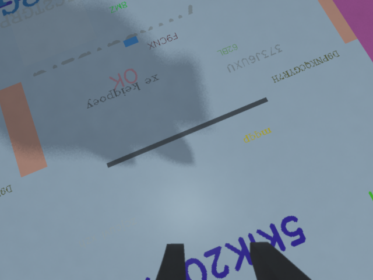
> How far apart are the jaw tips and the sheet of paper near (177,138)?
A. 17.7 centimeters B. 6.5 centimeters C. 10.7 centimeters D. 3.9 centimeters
B. 6.5 centimeters
